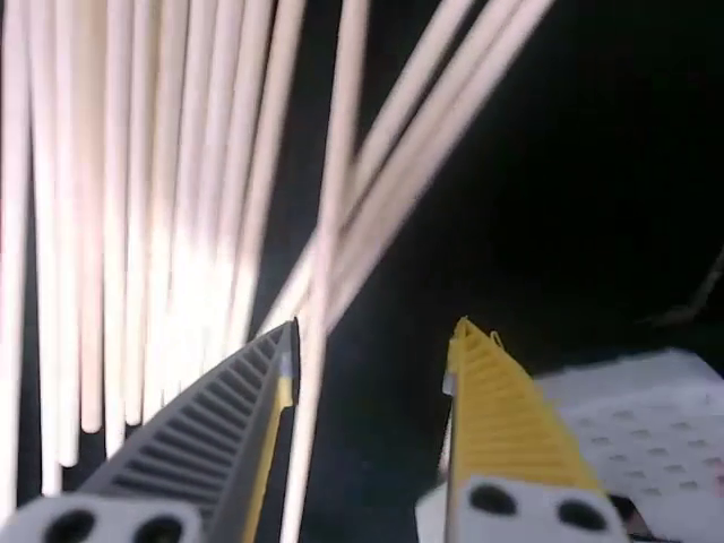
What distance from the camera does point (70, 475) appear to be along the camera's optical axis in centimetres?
19.2

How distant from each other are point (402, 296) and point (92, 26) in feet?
0.360

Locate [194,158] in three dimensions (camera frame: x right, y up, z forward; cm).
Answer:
(-4.3, 2.9, 14.2)

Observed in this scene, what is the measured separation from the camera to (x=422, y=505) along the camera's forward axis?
18.0 cm

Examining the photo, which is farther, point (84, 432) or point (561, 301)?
point (84, 432)

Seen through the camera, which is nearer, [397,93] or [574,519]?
[574,519]

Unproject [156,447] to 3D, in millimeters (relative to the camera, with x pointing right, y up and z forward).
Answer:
(-32, -30, 86)

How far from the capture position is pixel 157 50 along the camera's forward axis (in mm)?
133

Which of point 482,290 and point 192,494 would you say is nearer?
point 192,494

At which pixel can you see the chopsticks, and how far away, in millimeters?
(171, 204), 148 millimeters

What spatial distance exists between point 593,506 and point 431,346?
8.6 cm

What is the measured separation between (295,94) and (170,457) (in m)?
0.093

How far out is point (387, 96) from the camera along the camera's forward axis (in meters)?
0.133

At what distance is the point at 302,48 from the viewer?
13.1 centimetres

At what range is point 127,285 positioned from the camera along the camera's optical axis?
0.160 meters

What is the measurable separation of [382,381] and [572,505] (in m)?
0.093

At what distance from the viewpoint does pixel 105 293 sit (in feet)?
0.529

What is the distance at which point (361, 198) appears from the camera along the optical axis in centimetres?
14.2
